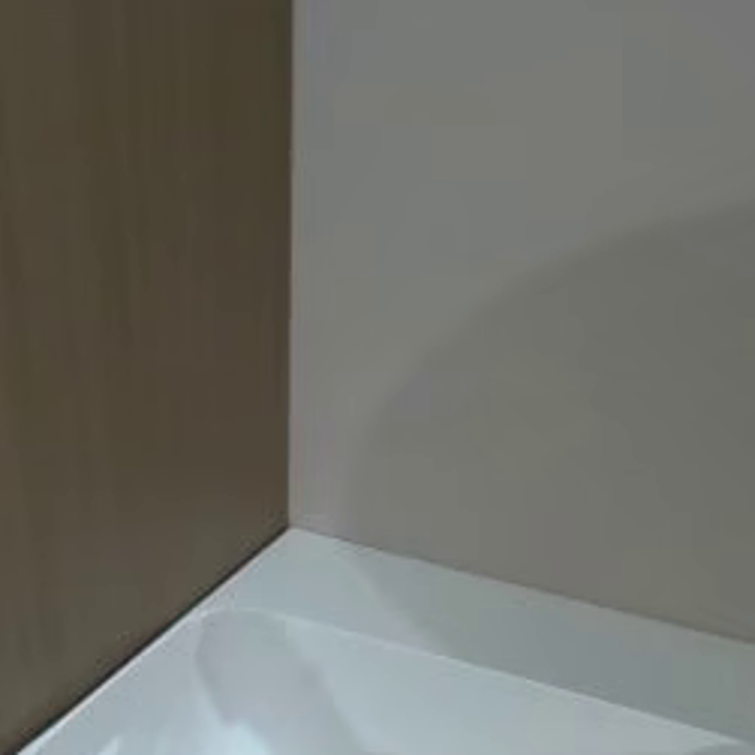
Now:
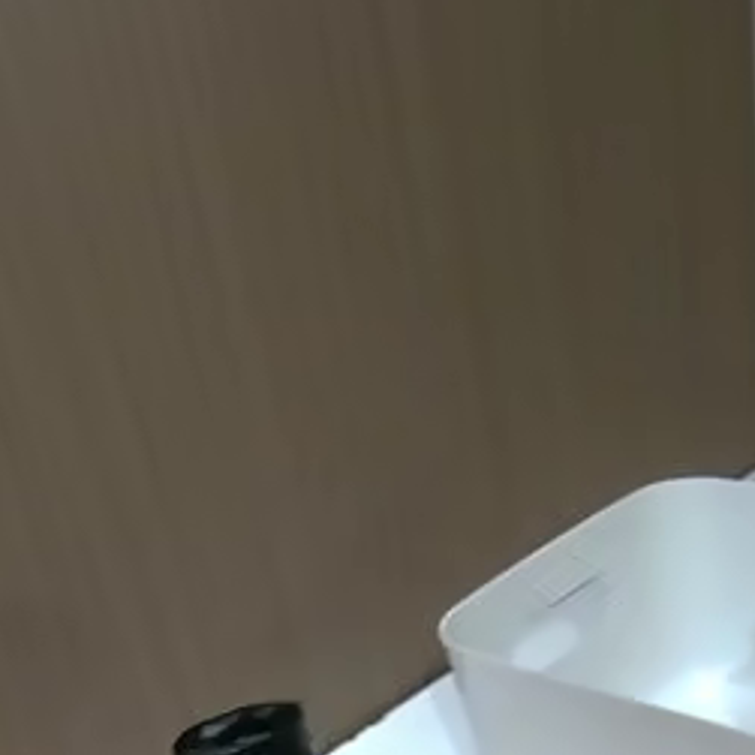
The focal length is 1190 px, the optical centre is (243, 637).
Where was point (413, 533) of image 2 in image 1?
out of view
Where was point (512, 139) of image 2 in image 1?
[60, 232]
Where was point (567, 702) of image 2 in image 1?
out of view
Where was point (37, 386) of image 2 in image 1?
out of view
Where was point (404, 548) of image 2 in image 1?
out of view
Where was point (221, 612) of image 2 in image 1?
out of view
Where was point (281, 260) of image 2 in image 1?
out of view
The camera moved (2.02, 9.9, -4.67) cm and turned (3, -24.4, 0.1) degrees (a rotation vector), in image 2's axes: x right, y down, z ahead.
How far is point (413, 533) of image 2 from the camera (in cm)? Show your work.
Match in image 1: out of view, so can't triangulate
Estimated depth ≈ 68.2 cm
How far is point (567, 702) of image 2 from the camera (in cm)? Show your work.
Match in image 1: out of view, so can't triangulate
Estimated depth ≈ 47.5 cm
